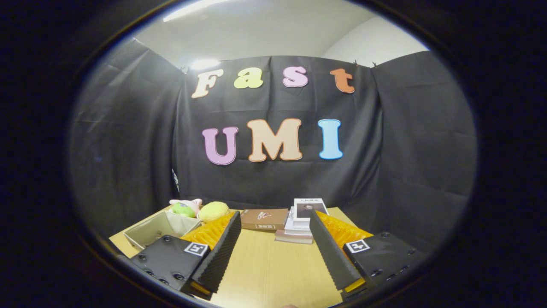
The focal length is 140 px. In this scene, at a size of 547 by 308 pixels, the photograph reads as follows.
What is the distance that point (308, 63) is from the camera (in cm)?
86.0

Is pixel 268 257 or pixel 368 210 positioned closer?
pixel 268 257

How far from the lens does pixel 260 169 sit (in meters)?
0.980

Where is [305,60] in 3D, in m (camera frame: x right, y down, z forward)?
(0.241, -0.940, 0.858)

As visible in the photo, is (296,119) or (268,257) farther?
(296,119)

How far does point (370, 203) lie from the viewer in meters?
0.875

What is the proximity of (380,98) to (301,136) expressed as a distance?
2.621 feet

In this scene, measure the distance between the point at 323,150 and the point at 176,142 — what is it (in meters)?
1.165

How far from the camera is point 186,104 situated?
0.971 metres

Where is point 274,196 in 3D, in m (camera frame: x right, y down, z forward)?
(-0.015, 0.309, 0.988)

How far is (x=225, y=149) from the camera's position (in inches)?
38.92

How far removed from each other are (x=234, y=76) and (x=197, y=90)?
0.364 metres

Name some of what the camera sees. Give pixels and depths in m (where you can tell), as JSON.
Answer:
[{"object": "yellow plush toy", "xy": [213, 211], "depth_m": 0.620}, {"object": "brown book", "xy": [264, 219], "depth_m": 0.621}, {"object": "pink-and-green plush toy", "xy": [184, 207], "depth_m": 0.612}, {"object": "open grey tray", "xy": [160, 229]}]

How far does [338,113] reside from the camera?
0.881m

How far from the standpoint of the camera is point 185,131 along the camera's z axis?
3.249ft

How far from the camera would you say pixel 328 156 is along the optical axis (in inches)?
36.02

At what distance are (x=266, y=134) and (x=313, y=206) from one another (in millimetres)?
609
